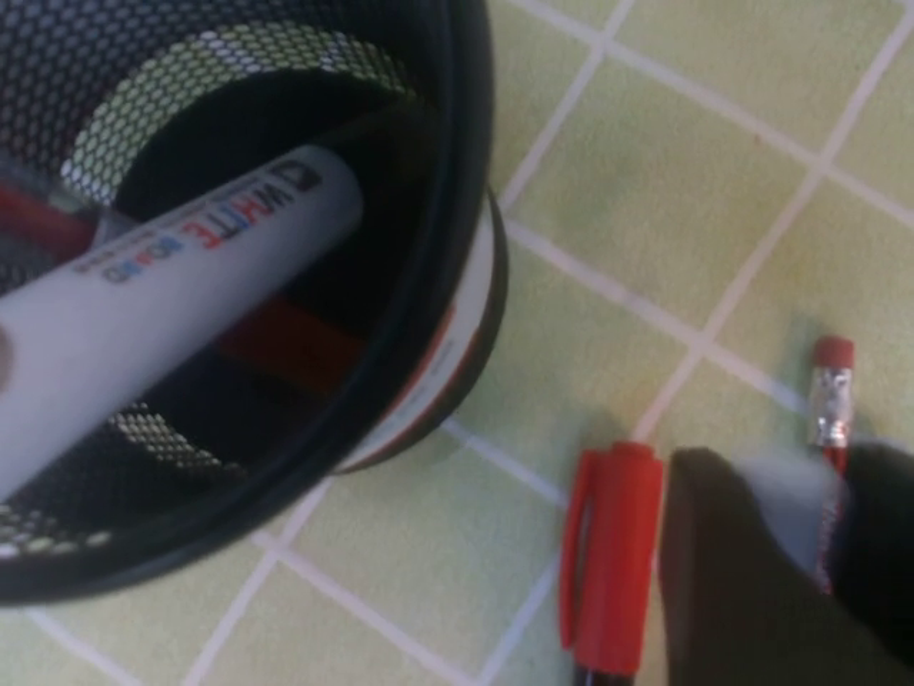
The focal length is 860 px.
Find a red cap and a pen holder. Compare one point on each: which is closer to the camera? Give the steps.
Red cap: at (614, 543), depth ~ 16.0 cm
Pen holder: at (460, 215), depth ~ 8.2 cm
Depths: 8.2 < 16.0
Closer: pen holder
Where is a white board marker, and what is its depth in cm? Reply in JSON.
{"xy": [187, 316], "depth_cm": 10.2}
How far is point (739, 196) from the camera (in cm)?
17.1
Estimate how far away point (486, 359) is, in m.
0.17
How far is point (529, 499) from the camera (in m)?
0.17
